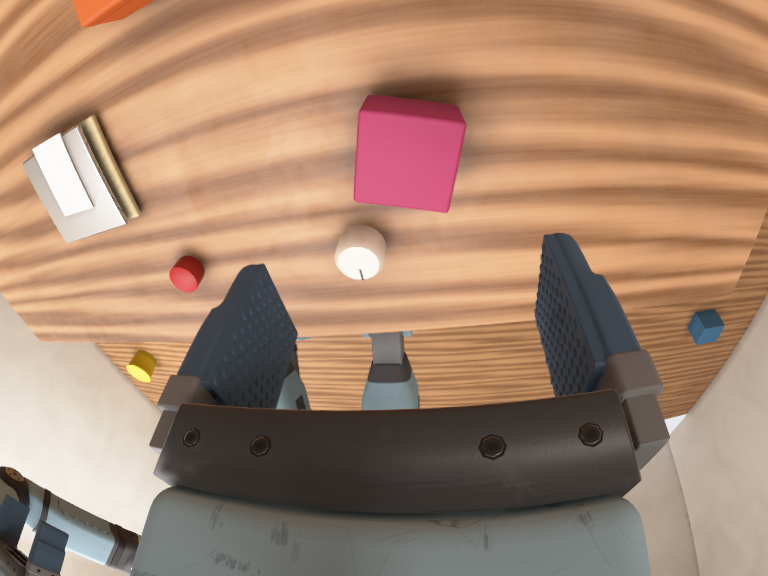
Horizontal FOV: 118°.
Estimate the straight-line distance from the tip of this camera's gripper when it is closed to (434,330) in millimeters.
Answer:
1469

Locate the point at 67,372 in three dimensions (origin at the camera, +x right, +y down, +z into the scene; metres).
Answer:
(-1.972, 0.527, 1.685)

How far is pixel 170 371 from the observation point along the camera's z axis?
2.038 meters

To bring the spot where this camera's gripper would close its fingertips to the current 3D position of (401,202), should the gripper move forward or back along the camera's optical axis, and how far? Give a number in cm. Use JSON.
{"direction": "forward", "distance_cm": 12.8}

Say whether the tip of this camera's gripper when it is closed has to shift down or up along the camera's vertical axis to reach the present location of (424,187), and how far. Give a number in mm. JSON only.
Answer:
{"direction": "up", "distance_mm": 70}

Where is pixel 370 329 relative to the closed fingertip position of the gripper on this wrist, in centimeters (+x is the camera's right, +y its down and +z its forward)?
(-2.3, 4.7, 29.5)

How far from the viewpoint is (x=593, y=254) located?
13.04 inches

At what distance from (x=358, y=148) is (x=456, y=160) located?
6.6 cm

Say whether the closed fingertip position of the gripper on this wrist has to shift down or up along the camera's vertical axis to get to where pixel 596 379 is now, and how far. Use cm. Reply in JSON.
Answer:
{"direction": "down", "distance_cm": 2.1}

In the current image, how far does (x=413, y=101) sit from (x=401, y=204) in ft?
0.253

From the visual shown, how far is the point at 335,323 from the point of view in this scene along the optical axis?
1.392ft

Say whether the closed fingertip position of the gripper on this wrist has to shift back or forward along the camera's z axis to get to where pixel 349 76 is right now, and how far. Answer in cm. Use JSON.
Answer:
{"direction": "forward", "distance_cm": 11.3}

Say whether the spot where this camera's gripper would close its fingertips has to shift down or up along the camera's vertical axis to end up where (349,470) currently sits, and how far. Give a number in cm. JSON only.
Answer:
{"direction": "down", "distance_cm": 3.1}

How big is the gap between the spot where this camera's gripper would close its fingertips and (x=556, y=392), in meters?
0.062

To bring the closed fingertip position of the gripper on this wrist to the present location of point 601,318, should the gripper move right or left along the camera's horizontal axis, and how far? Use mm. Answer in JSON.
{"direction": "right", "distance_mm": 45}

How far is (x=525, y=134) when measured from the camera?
0.262 metres

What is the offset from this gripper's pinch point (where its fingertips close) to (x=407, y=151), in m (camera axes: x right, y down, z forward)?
(0.008, -0.090, 0.102)

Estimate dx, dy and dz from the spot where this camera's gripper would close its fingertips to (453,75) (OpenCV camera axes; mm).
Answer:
(43, -156, 107)

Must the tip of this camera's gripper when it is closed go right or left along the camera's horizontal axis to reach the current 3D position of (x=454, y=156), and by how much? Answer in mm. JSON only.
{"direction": "right", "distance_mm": 39}

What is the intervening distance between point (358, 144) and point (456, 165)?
67 millimetres
